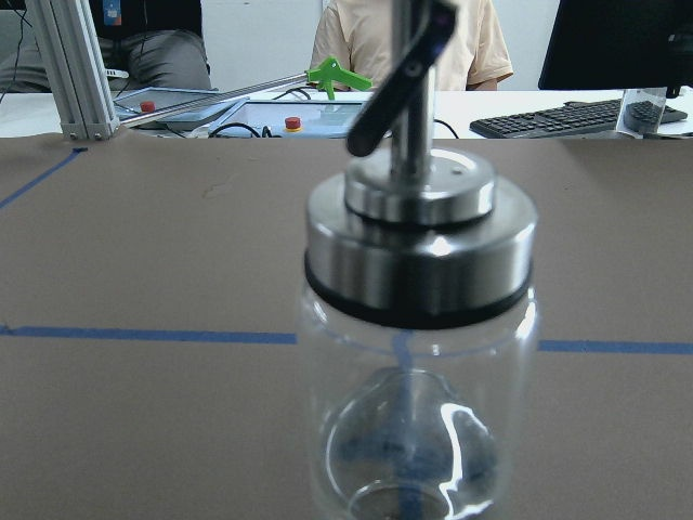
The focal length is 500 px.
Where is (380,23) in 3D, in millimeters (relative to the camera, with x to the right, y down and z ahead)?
(92, -663, 1413)

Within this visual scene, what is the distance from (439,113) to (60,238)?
2.832 feet

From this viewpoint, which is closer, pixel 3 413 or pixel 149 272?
pixel 3 413

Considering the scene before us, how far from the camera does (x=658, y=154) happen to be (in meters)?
0.597

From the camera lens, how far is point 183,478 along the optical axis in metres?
0.238

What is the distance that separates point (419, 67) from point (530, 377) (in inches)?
9.54

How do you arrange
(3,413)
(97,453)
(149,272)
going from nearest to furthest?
(97,453) < (3,413) < (149,272)

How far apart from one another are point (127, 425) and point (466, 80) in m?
1.435

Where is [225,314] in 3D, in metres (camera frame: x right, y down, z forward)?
(-0.084, 0.039, 0.346)

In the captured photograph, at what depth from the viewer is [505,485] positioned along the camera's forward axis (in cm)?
23.3

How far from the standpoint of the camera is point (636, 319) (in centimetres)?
33.6

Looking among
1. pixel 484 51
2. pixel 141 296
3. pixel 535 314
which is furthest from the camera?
pixel 484 51

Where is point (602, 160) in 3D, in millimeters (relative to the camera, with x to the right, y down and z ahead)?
(296, -113, 582)

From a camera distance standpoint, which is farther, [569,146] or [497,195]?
[569,146]

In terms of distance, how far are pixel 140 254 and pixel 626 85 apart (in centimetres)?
71.5

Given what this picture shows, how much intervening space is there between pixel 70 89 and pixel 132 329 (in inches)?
17.02

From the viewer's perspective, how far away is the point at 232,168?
581 mm

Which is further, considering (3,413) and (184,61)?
(184,61)

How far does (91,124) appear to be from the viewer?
2.102ft

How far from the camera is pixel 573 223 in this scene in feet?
1.481

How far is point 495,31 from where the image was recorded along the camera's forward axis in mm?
1467

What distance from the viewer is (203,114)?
102.3 centimetres
